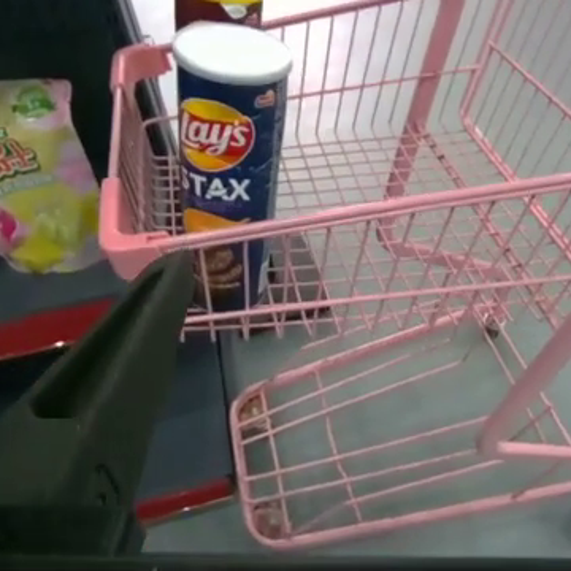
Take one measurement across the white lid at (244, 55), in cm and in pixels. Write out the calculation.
Actual size ~ 6.6 cm
Edge pixels: (172, 45), (292, 62)
Size in the image = sqrt((292 - 172)**2 + (62 - 45)**2) = 121 px
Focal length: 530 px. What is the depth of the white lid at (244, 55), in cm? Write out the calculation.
Distance = focal length * actual size / size in the image = 530 * 6.6 / 121 = 28.9 cm
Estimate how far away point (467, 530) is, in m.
0.89
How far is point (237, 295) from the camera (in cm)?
40.3
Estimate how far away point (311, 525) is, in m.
0.85
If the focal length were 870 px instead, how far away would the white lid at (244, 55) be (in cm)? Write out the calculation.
Distance = focal length * actual size / size in the image = 870 * 6.6 / 121 = 47.5 cm
